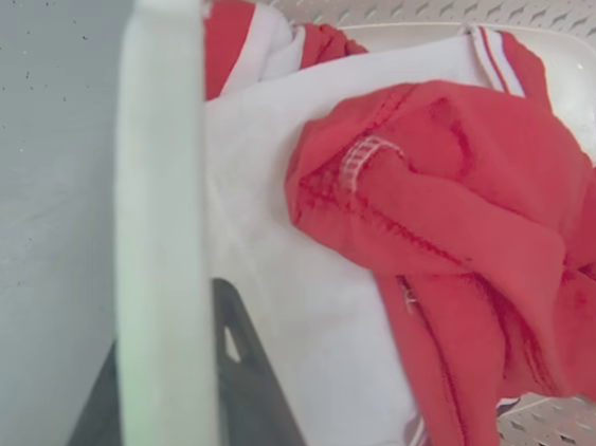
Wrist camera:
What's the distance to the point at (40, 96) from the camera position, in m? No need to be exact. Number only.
0.42

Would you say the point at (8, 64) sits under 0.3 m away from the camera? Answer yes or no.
no

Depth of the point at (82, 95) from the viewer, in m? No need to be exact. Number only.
0.42

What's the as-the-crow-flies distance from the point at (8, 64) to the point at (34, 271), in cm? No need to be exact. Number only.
18

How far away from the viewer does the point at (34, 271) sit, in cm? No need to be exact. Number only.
41

